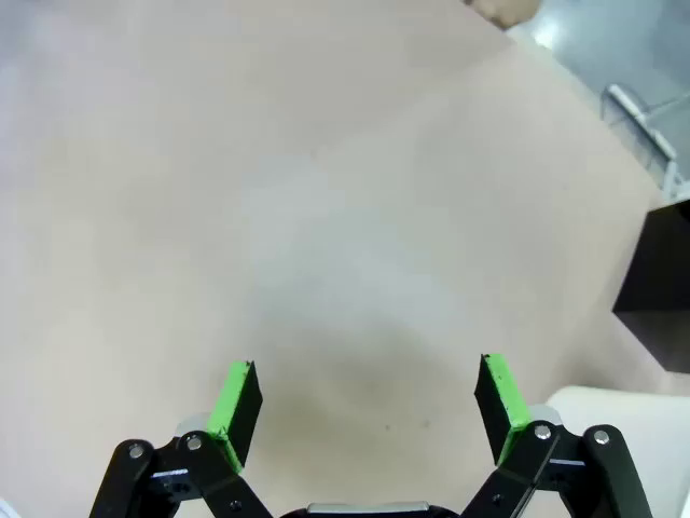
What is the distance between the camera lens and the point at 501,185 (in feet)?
0.89

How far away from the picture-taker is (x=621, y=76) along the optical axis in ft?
4.63

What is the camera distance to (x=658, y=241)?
25.8 centimetres

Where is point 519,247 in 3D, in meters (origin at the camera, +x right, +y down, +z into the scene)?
(0.127, -0.015, 0.267)

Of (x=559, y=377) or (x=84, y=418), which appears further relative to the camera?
(x=559, y=377)

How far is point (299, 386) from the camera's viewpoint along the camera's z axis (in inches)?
9.45

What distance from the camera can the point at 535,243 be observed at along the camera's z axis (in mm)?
269

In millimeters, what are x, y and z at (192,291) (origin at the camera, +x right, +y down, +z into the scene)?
(-98, 15, 237)

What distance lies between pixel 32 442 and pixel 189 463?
0.25m

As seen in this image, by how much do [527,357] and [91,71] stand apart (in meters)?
0.41

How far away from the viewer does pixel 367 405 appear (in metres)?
0.24

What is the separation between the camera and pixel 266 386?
238 millimetres

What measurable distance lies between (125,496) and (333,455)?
0.617 feet

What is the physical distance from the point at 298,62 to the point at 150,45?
0.12 m

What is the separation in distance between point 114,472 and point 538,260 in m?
0.28

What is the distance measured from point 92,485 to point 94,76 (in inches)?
12.42

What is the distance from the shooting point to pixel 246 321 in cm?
24.0

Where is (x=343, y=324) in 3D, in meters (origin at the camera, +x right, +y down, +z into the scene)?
(-0.001, 0.036, 0.247)

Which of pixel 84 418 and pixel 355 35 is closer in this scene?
pixel 84 418

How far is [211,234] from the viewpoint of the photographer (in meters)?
0.24
